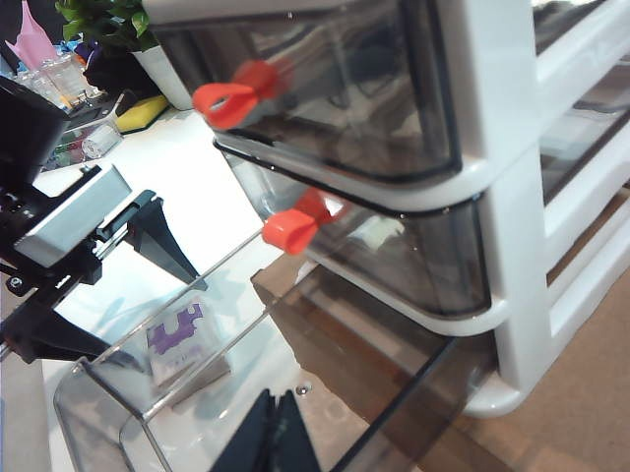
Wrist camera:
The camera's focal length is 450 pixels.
Question: How far is the red-orange handle at (226, 103) from the tool's pointing line, up or down, in the wrist camera image?
a. down 4.7 cm b. up 4.7 cm
Answer: b.

Question: fingertips to the red-orange handle at (226, 103), forward component along the gripper's pointing direction only?
a. 6.5 cm b. 11.8 cm
Answer: a.

Question: Which way must you shift to be aligned with the red-orange handle at (226, 103): left or right?
a. right b. left
Answer: b.

